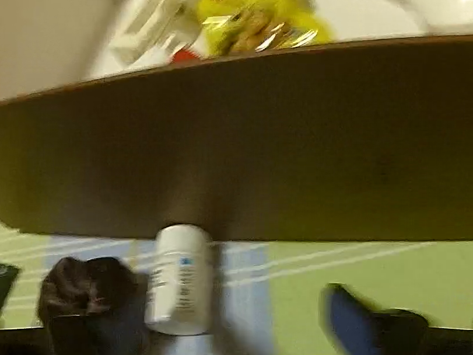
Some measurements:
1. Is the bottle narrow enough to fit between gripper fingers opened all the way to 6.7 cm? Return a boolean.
true
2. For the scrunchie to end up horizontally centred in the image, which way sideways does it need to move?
right
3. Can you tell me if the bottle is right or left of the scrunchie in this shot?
right
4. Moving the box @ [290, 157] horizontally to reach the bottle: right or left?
left
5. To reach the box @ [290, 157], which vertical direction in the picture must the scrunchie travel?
up
